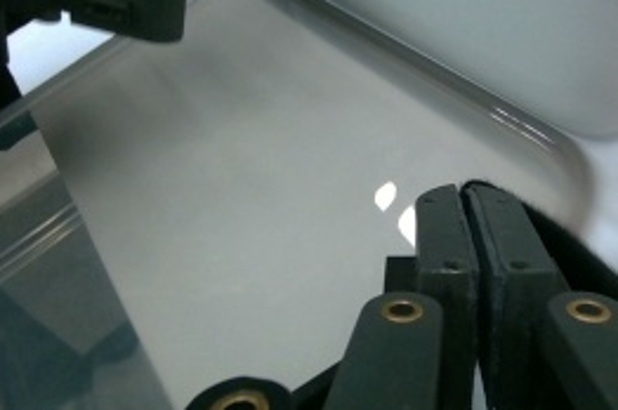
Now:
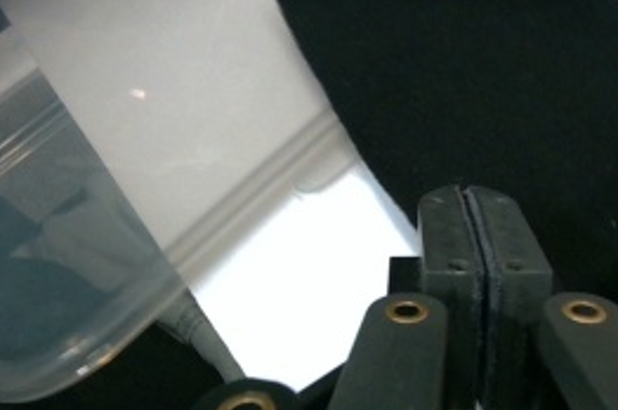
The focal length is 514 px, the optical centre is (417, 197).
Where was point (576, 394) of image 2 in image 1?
on the gripper
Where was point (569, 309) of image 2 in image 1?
on the gripper
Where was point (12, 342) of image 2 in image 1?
out of view
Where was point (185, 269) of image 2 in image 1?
out of view
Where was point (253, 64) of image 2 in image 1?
[311, 320]
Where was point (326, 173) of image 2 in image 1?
out of view
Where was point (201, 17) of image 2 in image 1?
[264, 260]
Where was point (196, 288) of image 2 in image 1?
out of view
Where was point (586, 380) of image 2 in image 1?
on the gripper
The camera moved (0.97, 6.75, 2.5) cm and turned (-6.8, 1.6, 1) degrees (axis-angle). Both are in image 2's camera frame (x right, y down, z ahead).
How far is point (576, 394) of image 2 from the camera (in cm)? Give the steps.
Match in image 1: it moves with the camera, so can't triangulate
Depth ≈ 5.8 cm
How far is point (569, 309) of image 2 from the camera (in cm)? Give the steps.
Match in image 1: it moves with the camera, so can't triangulate
Depth ≈ 7.0 cm
